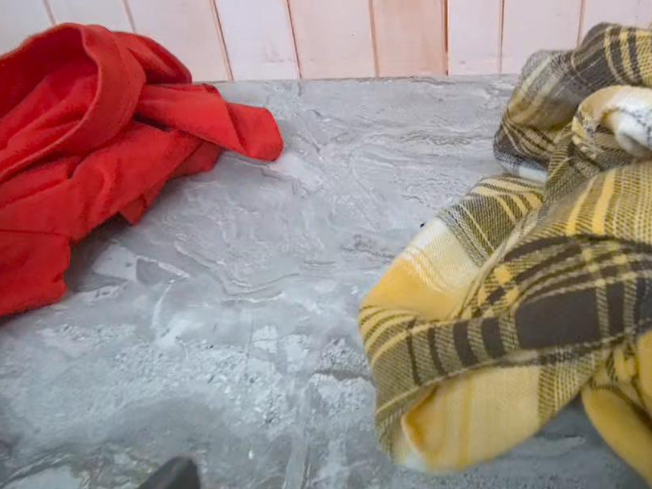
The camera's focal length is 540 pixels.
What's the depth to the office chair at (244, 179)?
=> I can't spot any office chair.
Which sits closer to the camera, point (503, 82) or the red garment at (44, 173), in this frame?
=> Of point (503, 82) and the red garment at (44, 173), nearest the camera position is the red garment at (44, 173).
What depth does the camera see point (419, 171) at?
=> Point (419, 171) is at a depth of 361 mm.
